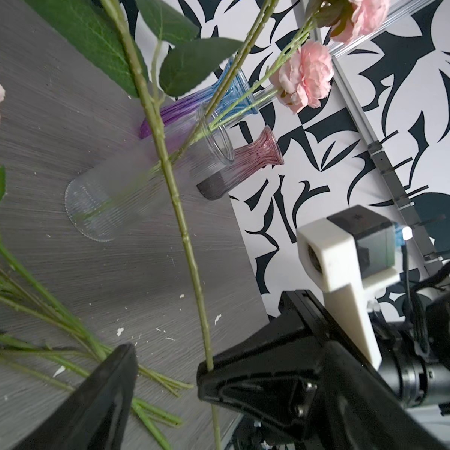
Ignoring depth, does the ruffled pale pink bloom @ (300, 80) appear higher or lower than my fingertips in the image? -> Higher
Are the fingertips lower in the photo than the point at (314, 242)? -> Yes
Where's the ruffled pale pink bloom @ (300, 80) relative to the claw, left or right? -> Right
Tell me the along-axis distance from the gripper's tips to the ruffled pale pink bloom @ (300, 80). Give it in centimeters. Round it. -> ~26 centimeters
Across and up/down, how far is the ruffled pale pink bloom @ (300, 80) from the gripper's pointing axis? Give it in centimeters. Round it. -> Right 9 centimeters, then up 9 centimeters
